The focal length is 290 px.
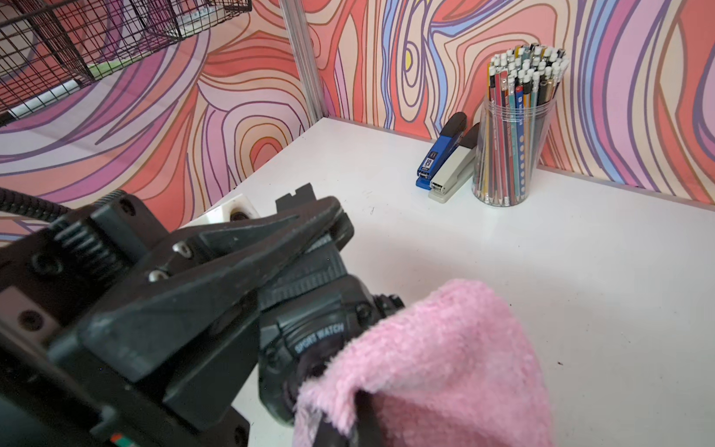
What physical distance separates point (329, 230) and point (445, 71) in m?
0.536

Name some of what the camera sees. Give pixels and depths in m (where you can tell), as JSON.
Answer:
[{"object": "watch", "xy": [314, 329], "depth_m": 0.086}, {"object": "pink cloth", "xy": [449, 370]}]

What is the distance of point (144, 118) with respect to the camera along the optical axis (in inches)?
20.57

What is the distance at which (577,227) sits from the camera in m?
0.414

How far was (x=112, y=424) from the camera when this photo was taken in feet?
0.276

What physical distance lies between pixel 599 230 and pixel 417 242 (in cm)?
24.7

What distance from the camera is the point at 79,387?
0.276ft

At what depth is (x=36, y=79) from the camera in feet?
1.277

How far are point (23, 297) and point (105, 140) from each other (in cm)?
54.2

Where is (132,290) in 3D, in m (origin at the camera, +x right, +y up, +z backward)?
(-0.067, -0.019, -0.086)

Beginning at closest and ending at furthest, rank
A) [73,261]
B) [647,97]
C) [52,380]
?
[52,380] → [73,261] → [647,97]

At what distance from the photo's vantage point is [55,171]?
0.454 metres

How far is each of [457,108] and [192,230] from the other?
1.816ft

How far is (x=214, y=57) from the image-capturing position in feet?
1.901

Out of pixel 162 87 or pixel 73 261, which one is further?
pixel 162 87

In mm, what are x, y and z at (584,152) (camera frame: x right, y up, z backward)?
(369, 107, -483)

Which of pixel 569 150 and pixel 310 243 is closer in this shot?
pixel 310 243

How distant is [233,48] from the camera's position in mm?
600
